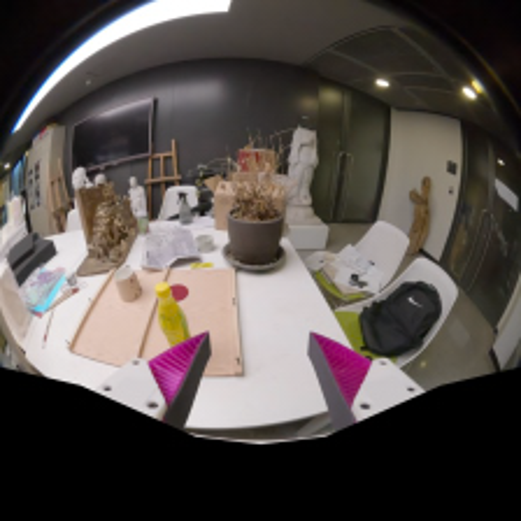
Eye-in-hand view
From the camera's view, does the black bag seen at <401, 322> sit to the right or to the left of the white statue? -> right
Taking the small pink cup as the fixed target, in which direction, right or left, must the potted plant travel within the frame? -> left
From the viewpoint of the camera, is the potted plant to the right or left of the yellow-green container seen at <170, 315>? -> right
